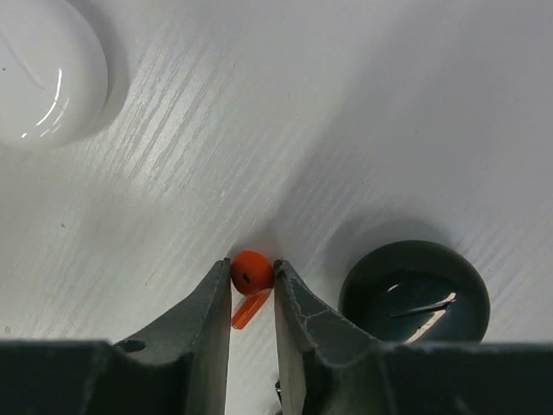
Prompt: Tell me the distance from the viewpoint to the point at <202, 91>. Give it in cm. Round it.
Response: about 13 centimeters

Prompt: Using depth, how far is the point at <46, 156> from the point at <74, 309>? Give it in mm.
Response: about 62 millimeters

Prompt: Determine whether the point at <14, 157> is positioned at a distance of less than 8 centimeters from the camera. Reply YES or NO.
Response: NO

